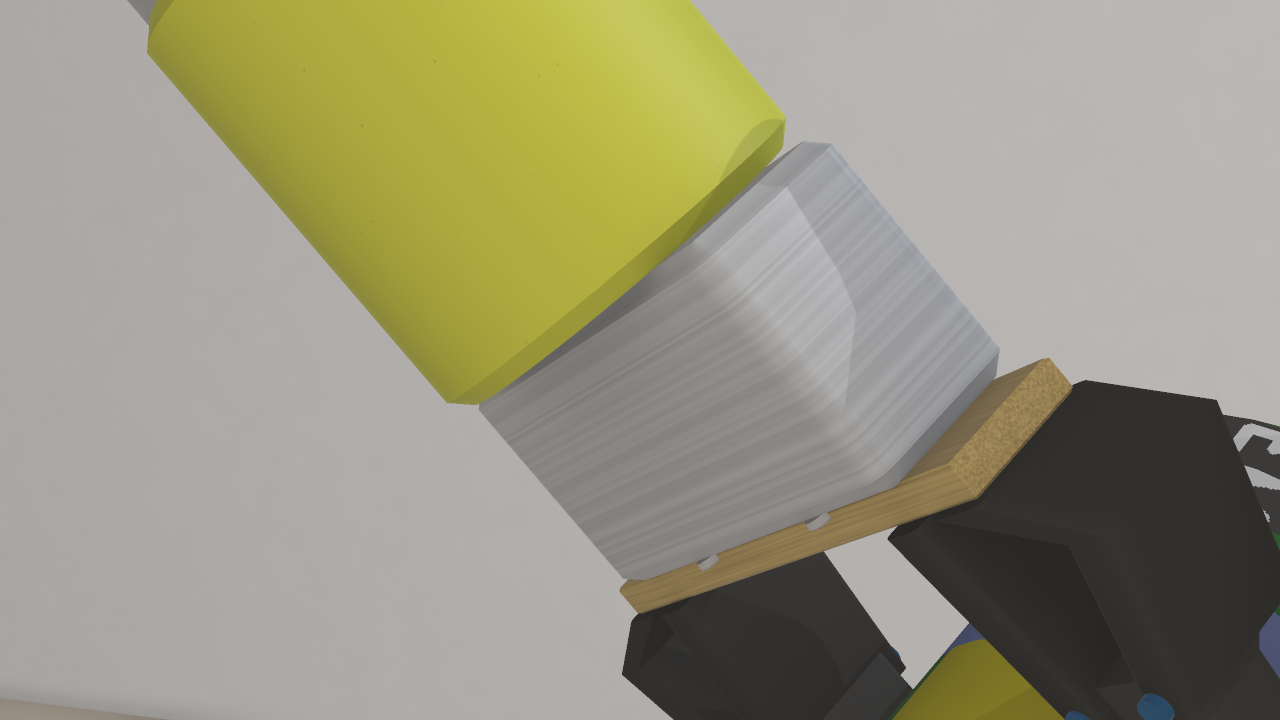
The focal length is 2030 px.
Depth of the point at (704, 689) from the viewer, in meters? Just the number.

0.36

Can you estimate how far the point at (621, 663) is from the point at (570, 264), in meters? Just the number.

2.98

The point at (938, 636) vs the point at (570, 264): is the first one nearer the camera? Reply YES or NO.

NO.

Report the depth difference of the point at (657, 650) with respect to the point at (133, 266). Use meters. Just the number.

-3.09

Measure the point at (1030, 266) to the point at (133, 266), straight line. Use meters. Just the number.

1.52

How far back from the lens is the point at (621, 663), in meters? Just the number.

3.21

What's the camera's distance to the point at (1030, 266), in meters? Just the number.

2.91

